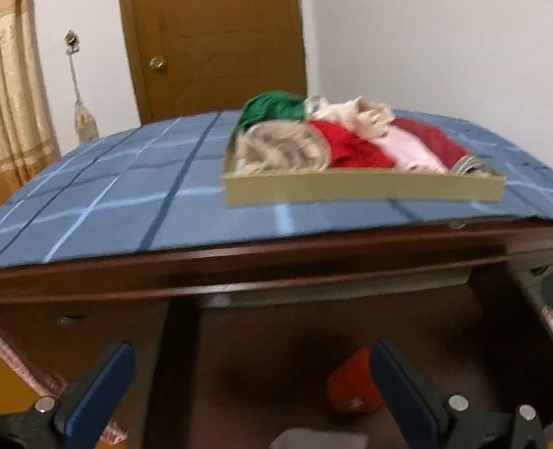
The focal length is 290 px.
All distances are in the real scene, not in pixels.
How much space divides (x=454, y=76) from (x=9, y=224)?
119.5 centimetres

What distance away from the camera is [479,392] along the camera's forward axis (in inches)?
8.57

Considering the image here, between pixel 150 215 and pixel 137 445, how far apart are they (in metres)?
0.19

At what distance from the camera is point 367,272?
0.24m

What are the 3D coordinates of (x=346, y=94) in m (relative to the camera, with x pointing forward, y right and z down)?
(1.321, 0.361, -0.670)

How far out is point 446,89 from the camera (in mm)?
789

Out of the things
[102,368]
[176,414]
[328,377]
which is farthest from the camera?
[328,377]

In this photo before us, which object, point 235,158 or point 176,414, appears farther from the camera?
point 235,158

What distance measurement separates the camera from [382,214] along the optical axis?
226 mm

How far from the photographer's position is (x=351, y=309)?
337 millimetres

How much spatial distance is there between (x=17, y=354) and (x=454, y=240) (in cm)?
67.9

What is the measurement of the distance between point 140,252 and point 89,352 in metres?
0.29

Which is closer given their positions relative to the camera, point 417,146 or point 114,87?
point 417,146

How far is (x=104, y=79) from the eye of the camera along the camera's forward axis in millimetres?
1029

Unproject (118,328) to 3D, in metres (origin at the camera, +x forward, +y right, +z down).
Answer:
(0.305, -0.201, 0.128)

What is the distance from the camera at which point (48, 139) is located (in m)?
0.97

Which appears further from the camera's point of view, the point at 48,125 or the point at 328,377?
the point at 48,125

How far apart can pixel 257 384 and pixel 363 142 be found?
0.855 feet

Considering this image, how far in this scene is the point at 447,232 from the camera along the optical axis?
0.21 metres

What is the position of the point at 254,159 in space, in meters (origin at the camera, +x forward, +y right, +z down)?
(0.238, -0.018, -0.055)

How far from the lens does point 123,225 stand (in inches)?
9.16

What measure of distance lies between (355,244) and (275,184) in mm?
82

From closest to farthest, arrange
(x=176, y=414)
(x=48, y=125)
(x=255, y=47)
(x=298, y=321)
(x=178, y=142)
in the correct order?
1. (x=176, y=414)
2. (x=298, y=321)
3. (x=178, y=142)
4. (x=48, y=125)
5. (x=255, y=47)
